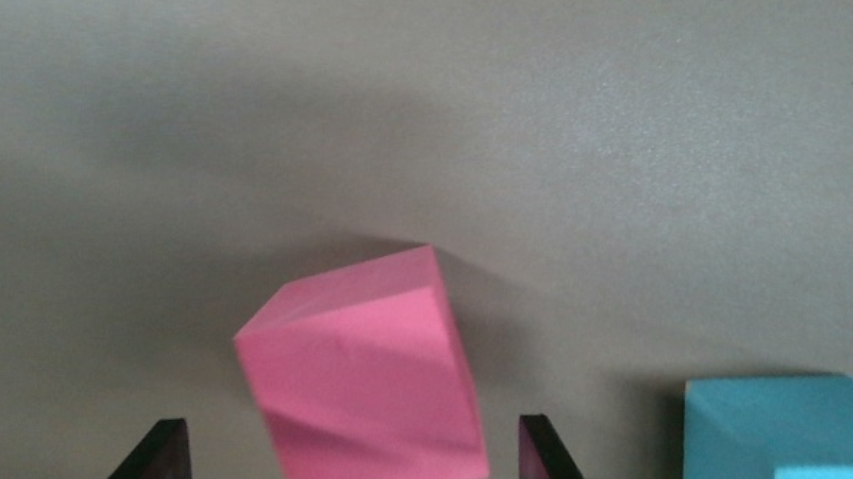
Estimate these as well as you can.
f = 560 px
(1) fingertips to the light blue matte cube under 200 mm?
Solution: Yes.
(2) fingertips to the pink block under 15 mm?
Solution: No.
